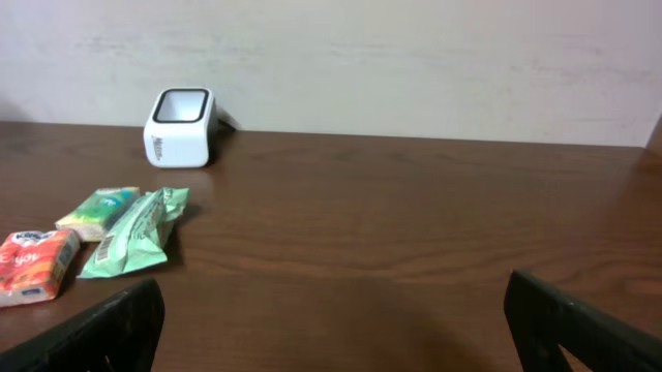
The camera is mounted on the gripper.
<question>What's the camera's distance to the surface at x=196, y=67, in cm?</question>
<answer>Somewhere near 56.7 centimetres.</answer>
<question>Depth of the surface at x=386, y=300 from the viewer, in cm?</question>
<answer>Close to 29.7 centimetres.</answer>
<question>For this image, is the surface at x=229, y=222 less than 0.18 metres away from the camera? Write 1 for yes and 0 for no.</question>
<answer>0</answer>
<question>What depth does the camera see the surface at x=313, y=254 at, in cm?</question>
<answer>I'd estimate 34.4 centimetres.</answer>
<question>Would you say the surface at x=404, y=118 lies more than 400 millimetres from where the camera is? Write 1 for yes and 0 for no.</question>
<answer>1</answer>
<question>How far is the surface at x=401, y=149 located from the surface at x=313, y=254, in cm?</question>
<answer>I get 29.2 centimetres.</answer>
